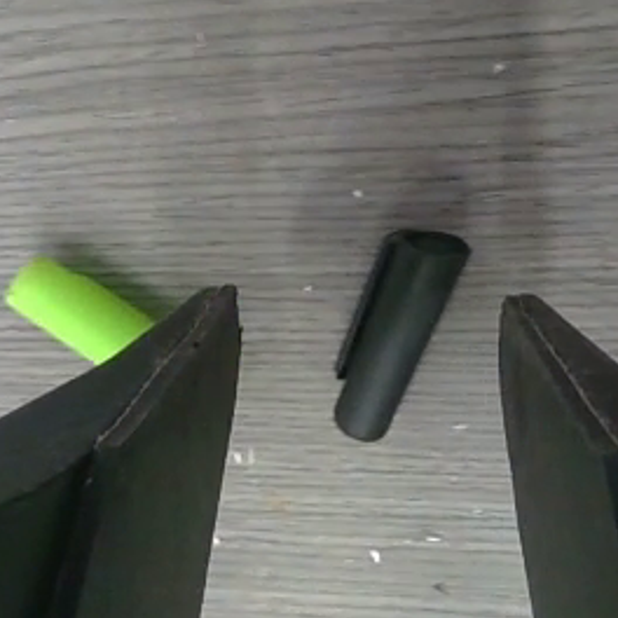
(1) From the camera's view, which of left or right makes the statement 'the green cap at (57, 298) lies to the ___ of the black cap at (410, 284)' untrue?
(a) right (b) left
Solution: (a)
(2) Passing an item from the spot of the black cap at (410, 284) to the spot of the green cap at (57, 298), which image direction does it move: right or left?
(a) right (b) left
Solution: (b)
